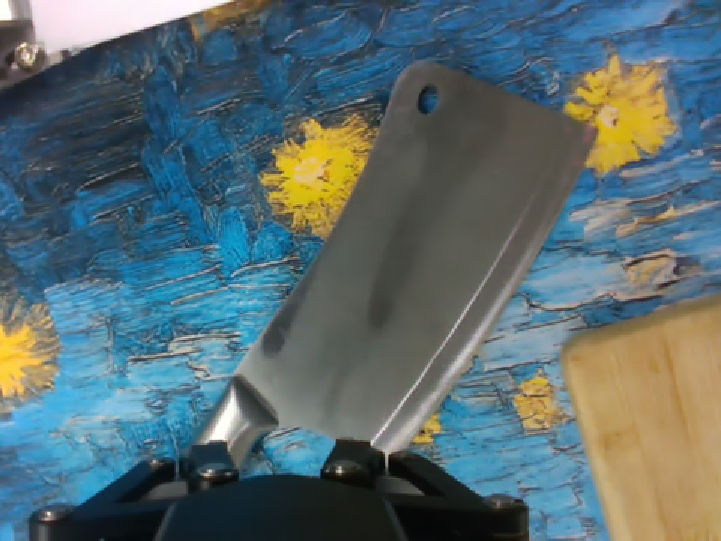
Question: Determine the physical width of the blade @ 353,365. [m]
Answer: Close to 0.079m.

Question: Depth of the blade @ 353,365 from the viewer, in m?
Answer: Depth: 0.295m.

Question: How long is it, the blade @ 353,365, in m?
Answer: It measures roughly 0.165m.

